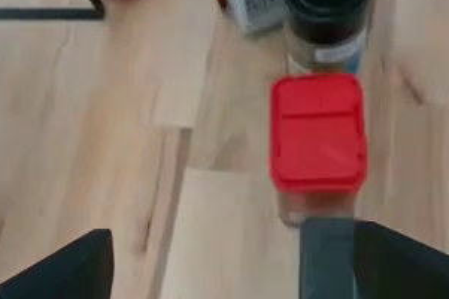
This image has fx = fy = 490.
1. what is distance of the red lid seen at <316, 123> to the camera
0.248 m
2. The red lid seen at <316, 123> less wide than 0.07 m?
Yep
